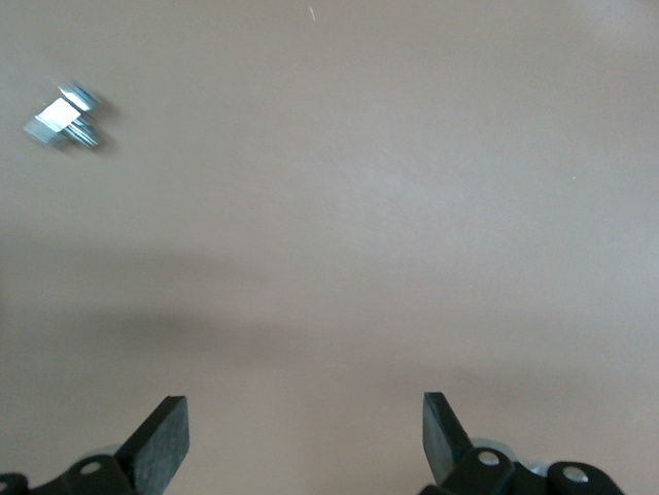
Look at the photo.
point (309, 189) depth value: 38.6 cm.
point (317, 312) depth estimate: 40.0 cm.
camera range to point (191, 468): 39.3 cm.
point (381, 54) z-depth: 38.5 cm.
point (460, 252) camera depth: 42.2 cm.
